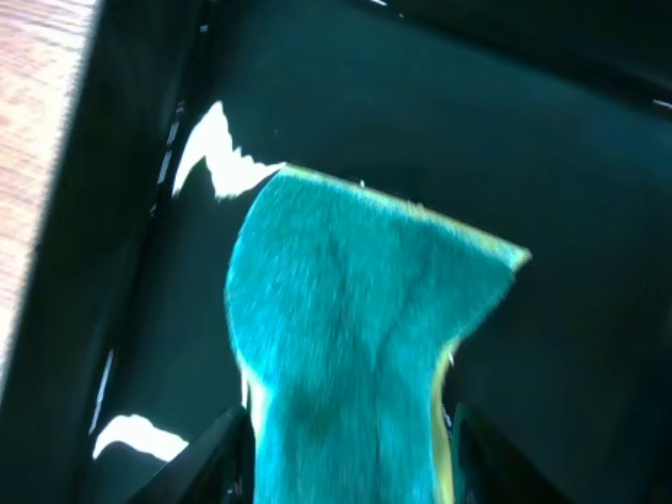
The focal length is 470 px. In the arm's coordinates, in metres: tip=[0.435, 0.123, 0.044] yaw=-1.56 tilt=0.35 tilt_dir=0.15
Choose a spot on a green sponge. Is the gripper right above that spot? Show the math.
Green sponge: pixel (367, 281)
Spot straight below the gripper: (359, 351)
Offset right in the image ≈ 0.003 m
Offset up in the image ≈ 0.027 m
Image right, in the arm's axes = (cos(yaw), sin(yaw)) = (cos(-1.56), sin(-1.56)) = (0.011, -1.000)
Image up, in the arm's axes = (-sin(yaw), cos(yaw)) = (1.000, 0.011)
Move = offset right · image right + offset up · image up = 0.003 · (0.011, -1.000) + 0.027 · (1.000, 0.011) = (0.027, -0.003) m
Target = tip + move = (0.435, 0.123) + (0.027, -0.003) = (0.462, 0.120) m
Length of the move = √(0.027² + (-0.003)²) = 0.027 m
Lined up (within 0.02 m)? 0.027 ≥ 0.02, so no
